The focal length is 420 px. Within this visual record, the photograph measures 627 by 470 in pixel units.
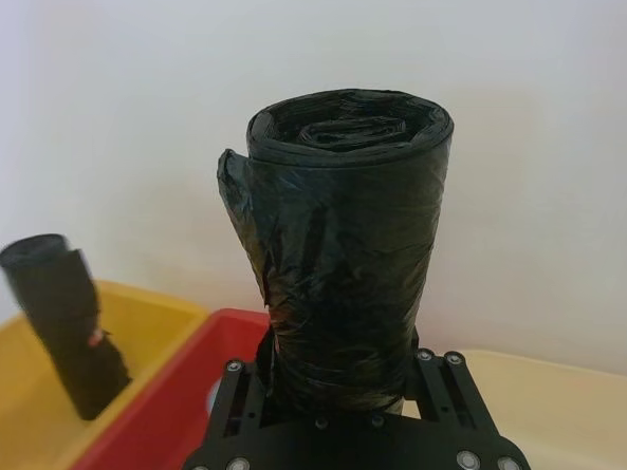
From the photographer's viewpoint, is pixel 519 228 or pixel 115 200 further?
pixel 115 200

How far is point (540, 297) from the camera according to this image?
30.3 cm

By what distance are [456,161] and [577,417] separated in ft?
0.630

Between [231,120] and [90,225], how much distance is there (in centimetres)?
27.9

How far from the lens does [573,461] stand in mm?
279

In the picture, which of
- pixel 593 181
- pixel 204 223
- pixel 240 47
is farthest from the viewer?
pixel 204 223

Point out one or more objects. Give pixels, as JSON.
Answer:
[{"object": "roll", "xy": [344, 265]}]

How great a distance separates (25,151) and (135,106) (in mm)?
189

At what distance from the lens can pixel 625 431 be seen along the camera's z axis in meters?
0.262

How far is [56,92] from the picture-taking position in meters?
0.428

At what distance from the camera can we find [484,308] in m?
0.331

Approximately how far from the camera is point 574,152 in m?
0.247

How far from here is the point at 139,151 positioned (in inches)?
16.63

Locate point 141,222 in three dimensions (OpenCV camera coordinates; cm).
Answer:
(-19.7, -1.5, 47.8)

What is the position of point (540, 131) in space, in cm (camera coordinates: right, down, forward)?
(14.0, -6.4, 25.1)

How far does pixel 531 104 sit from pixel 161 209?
0.365 metres

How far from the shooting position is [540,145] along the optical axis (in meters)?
0.254

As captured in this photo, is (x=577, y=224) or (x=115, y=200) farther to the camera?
(x=115, y=200)
